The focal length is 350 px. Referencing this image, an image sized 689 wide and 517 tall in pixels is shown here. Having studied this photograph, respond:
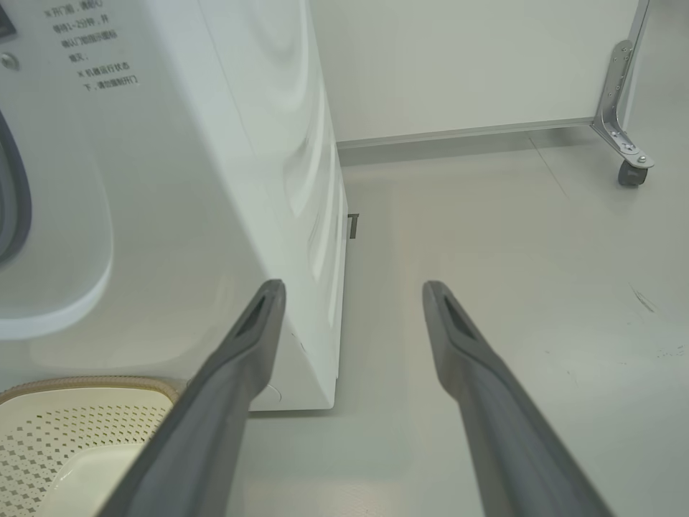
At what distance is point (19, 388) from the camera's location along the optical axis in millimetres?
388

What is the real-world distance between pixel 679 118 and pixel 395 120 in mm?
719

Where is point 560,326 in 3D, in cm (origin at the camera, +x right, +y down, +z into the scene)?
(31.7, 10.0, 51.4)

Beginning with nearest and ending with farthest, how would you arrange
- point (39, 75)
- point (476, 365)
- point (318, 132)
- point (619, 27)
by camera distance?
1. point (476, 365)
2. point (39, 75)
3. point (318, 132)
4. point (619, 27)

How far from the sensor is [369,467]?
41.1 centimetres

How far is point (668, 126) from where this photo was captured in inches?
33.63

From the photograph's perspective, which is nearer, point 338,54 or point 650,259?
point 650,259

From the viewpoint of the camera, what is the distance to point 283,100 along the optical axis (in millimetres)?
359

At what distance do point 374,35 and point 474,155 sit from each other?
0.367m

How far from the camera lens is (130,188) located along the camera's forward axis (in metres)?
0.218

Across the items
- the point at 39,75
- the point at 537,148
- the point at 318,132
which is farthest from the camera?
the point at 537,148

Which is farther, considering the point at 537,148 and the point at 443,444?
the point at 537,148

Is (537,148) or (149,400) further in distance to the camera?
(537,148)

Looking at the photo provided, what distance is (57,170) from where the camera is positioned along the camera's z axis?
23.2 centimetres

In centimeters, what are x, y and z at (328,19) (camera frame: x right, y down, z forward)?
(-3.3, -45.6, 69.7)

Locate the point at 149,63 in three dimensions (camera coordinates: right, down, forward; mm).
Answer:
(-94, -94, 172)

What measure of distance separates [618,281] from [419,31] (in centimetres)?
57.5

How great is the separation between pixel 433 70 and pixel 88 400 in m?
0.818

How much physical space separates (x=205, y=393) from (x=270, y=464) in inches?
17.38

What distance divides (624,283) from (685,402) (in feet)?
0.648

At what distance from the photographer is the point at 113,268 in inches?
10.45

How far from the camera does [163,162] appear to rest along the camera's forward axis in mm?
206

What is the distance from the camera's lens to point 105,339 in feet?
1.098
